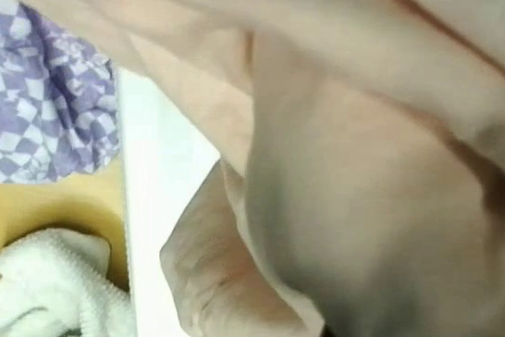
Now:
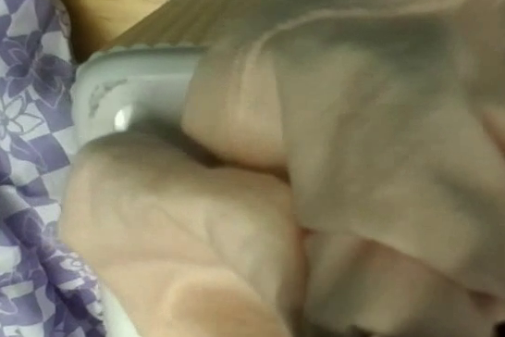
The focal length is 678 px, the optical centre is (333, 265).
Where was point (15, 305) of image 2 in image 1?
[27, 61]
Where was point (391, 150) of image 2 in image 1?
out of view
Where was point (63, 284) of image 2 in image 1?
[52, 60]
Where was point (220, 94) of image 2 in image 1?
out of view
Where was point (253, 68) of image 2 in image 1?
out of view
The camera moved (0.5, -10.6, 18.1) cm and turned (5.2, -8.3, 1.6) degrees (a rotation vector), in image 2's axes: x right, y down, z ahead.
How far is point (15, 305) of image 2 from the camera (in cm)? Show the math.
Same point in image 1: (27, 61)
Lens distortion: small
Without the rotation = (27, 61) rotated by (-5.2, 8.3, -1.6) degrees = (140, 142)
Disparity in y = 142 - 305 = -163 px
Pixels from centre = 142 - 265 = -123 px
Depth = (focal length * move down - pixels from centre * move ahead) / disparity = (678 * (-10.6) - (-123) * 18.1) / (-163) = (-7186.8 - (-2226.3)) / (-163) = -4960.5 / (-163) = 30.4 cm
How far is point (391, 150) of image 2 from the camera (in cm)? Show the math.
Same point in image 1: out of view, so can't triangulate
Depth: about 13.9 cm
